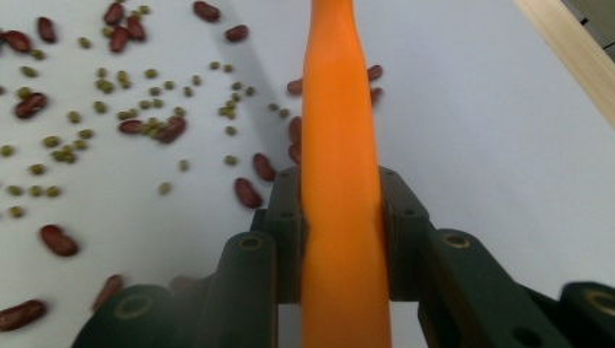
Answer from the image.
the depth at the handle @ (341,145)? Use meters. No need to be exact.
0.09 m
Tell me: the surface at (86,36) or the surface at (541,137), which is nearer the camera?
the surface at (86,36)
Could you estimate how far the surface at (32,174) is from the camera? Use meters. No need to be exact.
0.13 m
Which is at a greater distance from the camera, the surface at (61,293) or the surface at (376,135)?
the surface at (376,135)
